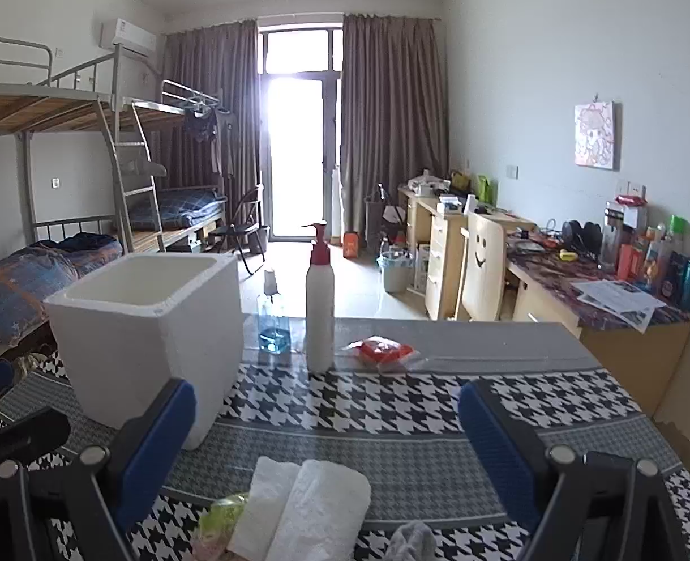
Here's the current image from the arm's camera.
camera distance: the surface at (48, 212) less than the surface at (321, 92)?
yes

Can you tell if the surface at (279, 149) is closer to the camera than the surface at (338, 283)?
no

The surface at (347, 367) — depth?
0.47 meters

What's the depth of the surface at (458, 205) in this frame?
1.91 meters

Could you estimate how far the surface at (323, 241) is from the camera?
0.43 meters

